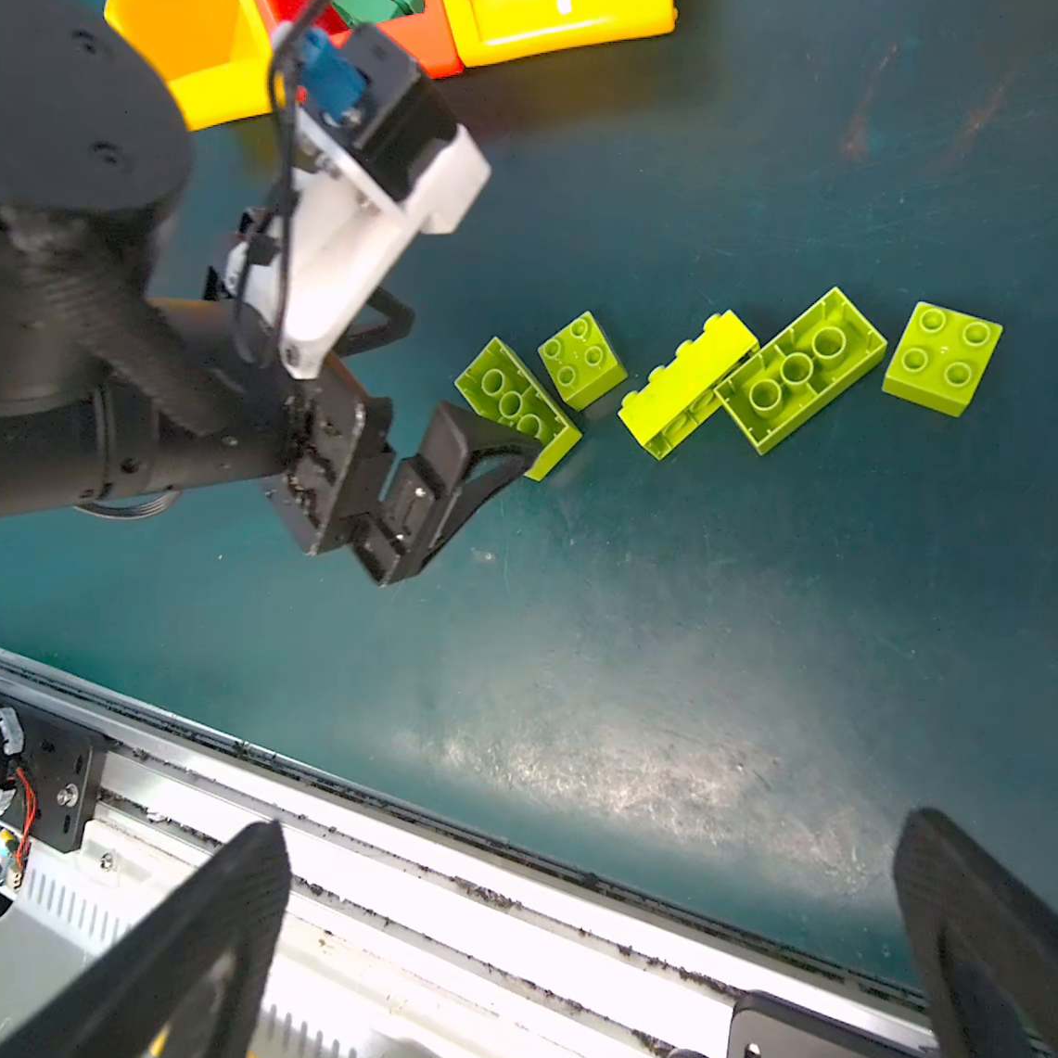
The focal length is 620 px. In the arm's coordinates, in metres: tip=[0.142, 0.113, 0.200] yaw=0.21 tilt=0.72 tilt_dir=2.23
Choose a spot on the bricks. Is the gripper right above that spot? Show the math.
Bricks: pixel (804, 368)
Spot straight below the gripper: (739, 723)
Gap right in the image ≈ 0.035 m
Gap up in the image ≈ 0.142 m
Image right, in the arm's axes = (cos(yaw), sin(yaw)) = (cos(0.21), sin(0.21)) = (0.978, 0.208)
Image up, in the arm's axes = (-sin(yaw), cos(yaw)) = (-0.208, 0.978)
Move = gap right · image right + gap up · image up = 0.035 · (0.978, 0.208) + 0.142 · (-0.208, 0.978) = (0.005, 0.146) m
Goal = tip + move = (0.142, 0.113) + (0.005, 0.146) = (0.147, 0.259) m
Length of the move = √(0.005² + 0.146²) = 0.146 m
Lined up (within 0.02 m)? 0.146 ≥ 0.02, so no
